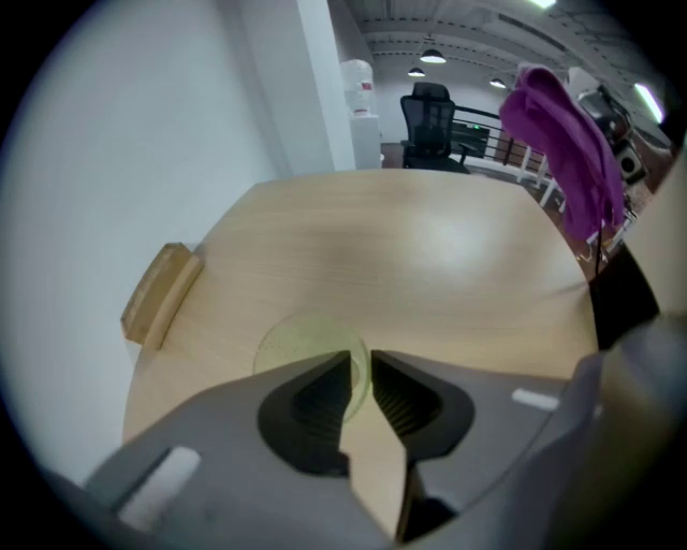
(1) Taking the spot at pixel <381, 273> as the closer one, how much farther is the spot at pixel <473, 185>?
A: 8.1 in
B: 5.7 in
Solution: B
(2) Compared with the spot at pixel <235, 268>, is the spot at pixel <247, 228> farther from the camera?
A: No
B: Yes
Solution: B
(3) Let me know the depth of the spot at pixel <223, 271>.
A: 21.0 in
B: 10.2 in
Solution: B
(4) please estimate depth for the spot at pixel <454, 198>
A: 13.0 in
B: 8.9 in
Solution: A
